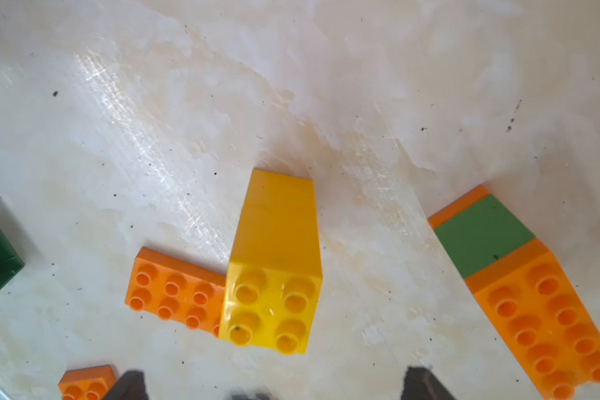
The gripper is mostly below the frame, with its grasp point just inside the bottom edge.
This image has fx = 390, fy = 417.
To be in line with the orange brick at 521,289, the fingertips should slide 95 mm to the right.
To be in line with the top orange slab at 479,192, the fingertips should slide 102 mm to the right.
